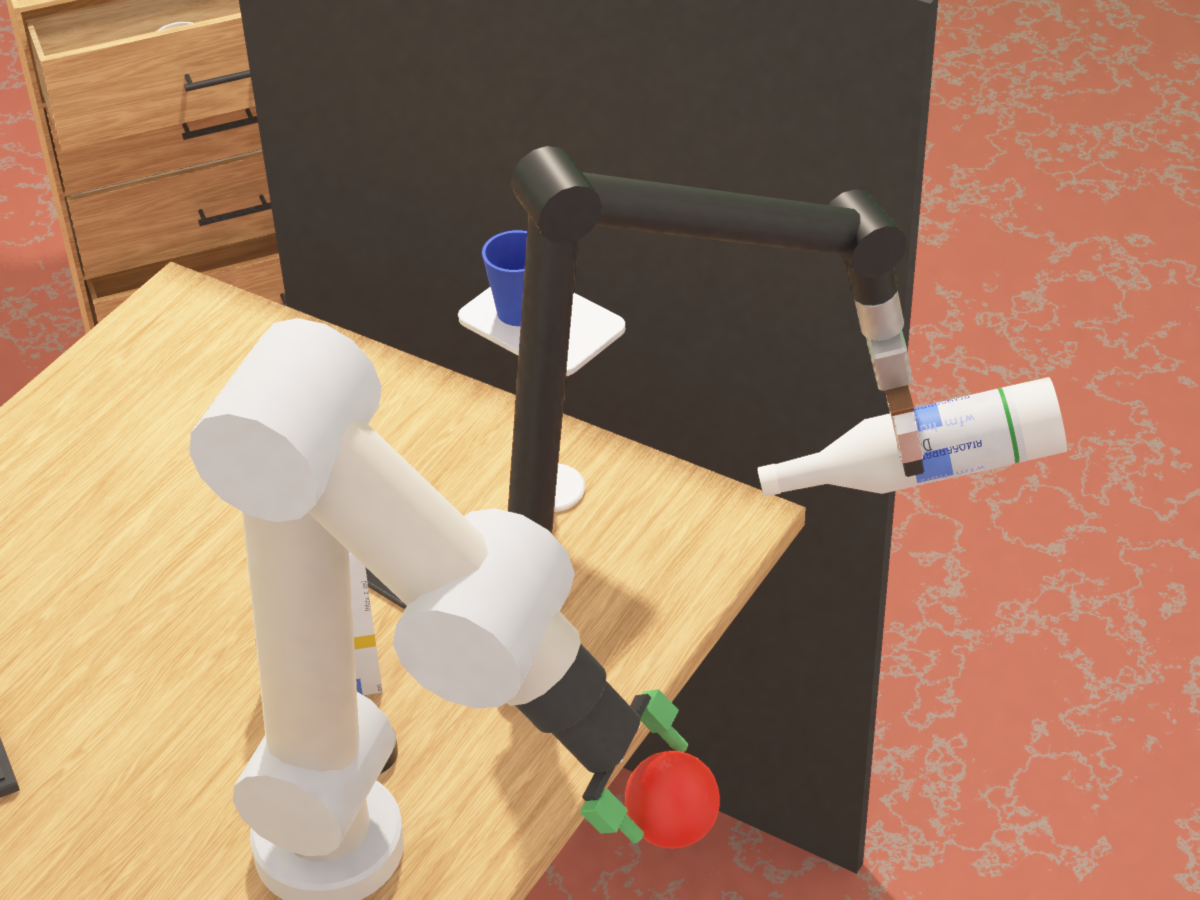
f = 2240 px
- Looking at this photo, what's the depth of the bottle seen at (943, 440) (metres)?
- About 2.20 m.
- Who is nearer to the camera, the spot at pixel (283, 129) or the spot at pixel (699, 809)?
- The nearer one is the spot at pixel (699, 809).
- Estimate the distance that separates the spot at pixel (283, 129) and the bottle seen at (943, 440). Use metres.
- ~1.03 m
- What's the camera depth reading for the spot at pixel (387, 416) (metres)?
- Roughly 2.53 m from the viewpoint.
- What depth would a depth sensor at the camera report for the spot at pixel (846, 445) (metres)?
- 2.23 m, roughly.
- how far away is the spot at pixel (846, 445) from the spot at pixel (292, 829)
Use metres.
- 0.67 m or so.
